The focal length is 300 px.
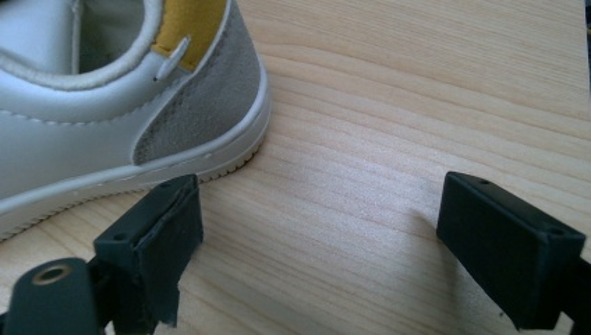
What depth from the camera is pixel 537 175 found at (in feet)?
0.37

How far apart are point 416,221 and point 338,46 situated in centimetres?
8.9

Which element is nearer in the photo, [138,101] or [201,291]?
[138,101]

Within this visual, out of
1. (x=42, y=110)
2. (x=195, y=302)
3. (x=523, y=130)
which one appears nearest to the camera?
(x=42, y=110)

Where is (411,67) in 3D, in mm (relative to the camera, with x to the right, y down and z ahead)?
(54, -46, 139)

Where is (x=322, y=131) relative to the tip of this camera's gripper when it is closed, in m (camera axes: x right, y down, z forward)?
(0.002, -0.021, 0.011)

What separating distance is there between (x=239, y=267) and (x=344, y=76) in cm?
9.2

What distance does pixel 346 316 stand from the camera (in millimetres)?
93

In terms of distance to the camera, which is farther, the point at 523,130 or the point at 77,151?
the point at 523,130

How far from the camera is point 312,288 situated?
9.6 centimetres

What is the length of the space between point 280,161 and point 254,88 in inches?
1.25

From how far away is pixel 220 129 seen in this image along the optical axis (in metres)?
0.09

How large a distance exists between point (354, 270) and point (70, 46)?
109 millimetres

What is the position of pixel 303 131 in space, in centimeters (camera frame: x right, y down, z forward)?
(0.3, -1.4, 12.3)

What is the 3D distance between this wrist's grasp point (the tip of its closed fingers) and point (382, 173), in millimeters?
25

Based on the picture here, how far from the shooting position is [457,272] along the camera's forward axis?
0.323ft

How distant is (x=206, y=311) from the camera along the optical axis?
0.306 ft

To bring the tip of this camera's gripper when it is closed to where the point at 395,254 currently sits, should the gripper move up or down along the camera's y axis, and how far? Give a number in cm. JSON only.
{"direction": "down", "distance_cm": 2.3}

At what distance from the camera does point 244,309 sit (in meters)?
0.09

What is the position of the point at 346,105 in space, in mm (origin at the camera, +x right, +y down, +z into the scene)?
(22, -26, 129)

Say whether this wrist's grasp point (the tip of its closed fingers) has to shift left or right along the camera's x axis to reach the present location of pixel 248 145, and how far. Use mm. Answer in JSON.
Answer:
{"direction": "left", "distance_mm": 25}

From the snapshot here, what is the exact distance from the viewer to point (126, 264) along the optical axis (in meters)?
0.06

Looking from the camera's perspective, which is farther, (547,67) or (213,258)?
(547,67)

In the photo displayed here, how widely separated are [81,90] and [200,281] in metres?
0.07

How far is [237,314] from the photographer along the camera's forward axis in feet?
0.30

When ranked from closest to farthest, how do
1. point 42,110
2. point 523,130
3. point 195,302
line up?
point 42,110 < point 195,302 < point 523,130

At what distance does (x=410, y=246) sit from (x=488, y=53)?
105 mm
